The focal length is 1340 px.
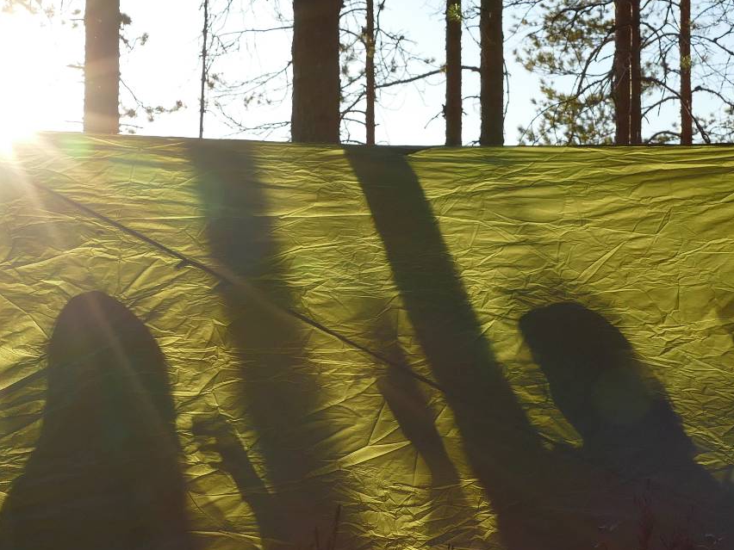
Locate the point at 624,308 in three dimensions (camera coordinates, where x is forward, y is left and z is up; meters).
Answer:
(6.58, -1.27, -0.17)

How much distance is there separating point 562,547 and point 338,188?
8.14 ft

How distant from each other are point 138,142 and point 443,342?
217cm

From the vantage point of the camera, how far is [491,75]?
14.9 meters

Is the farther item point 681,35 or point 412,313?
point 681,35

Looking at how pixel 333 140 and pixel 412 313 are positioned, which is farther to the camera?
pixel 333 140

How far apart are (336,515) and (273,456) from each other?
436mm

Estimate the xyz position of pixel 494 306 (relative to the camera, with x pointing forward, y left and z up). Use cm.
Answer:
(654, -62, -16)

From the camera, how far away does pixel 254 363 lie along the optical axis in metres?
6.23

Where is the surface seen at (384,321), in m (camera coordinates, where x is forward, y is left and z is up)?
(6.43, -0.09, -0.22)

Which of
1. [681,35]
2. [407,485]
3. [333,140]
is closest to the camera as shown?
[407,485]

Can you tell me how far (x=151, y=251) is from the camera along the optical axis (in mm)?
6726

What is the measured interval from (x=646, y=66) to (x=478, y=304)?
32.1 feet

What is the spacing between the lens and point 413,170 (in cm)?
733

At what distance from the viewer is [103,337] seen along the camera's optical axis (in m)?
6.33

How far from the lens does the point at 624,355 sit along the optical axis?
6363mm

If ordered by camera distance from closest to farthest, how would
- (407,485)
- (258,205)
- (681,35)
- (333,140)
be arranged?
1. (407,485)
2. (258,205)
3. (333,140)
4. (681,35)

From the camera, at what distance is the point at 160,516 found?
5.59m

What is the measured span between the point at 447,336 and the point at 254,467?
3.89 ft

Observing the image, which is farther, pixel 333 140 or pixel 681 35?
pixel 681 35

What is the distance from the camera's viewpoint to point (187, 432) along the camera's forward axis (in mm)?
5930

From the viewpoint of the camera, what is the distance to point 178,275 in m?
6.61

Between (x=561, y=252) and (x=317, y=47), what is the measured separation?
8.44 feet
